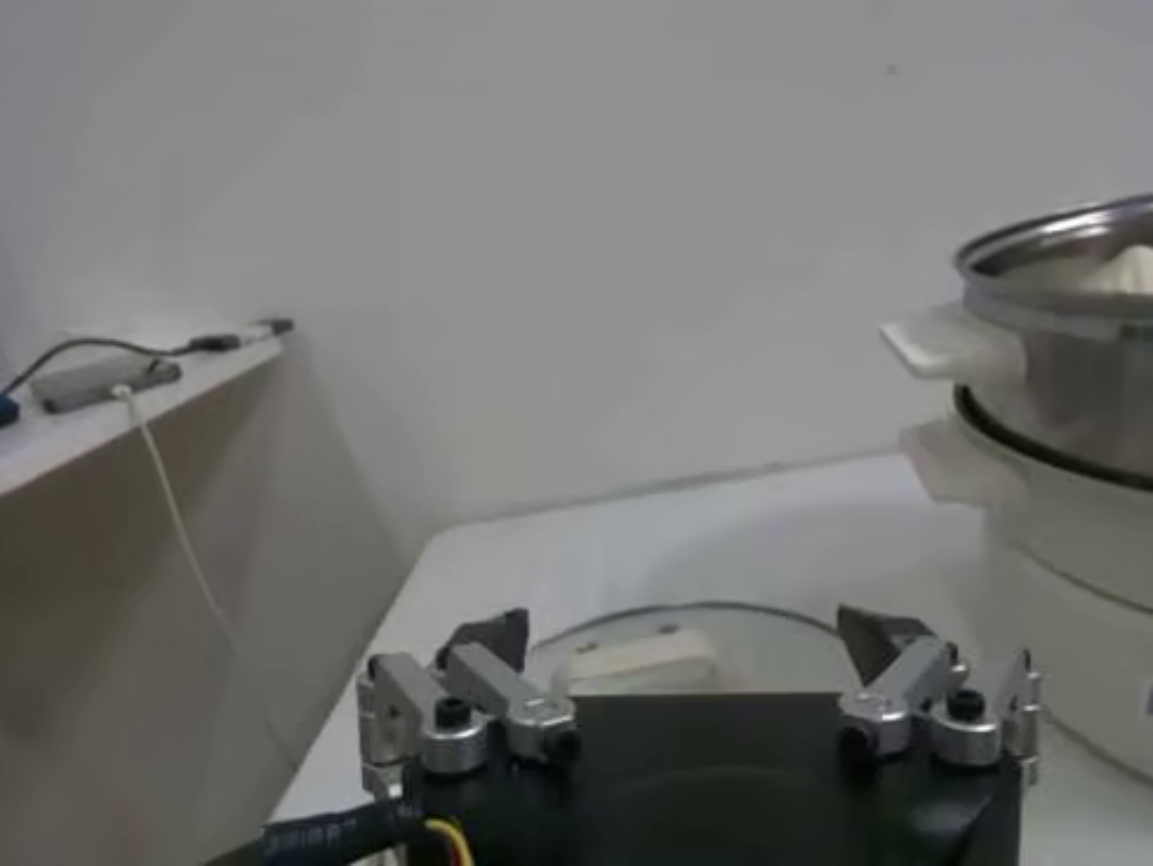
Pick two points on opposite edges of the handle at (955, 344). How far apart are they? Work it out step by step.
Real span ≈ 6.0 cm
Edge pixels: (888, 344), (1022, 344)
Span in pixels = 1022 − 888 = 134 px
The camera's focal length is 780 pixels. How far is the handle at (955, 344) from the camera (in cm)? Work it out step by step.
Distance from the camera = focal length × real span / span in pixels = 780 × 6.0 / 134 = 34.9 cm
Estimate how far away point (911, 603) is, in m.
0.498
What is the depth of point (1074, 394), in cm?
29.7
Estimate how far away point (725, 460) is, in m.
0.736
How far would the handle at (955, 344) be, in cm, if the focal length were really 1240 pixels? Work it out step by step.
Distance from the camera = focal length × real span / span in pixels = 1240 × 6.0 / 134 = 55.5 cm
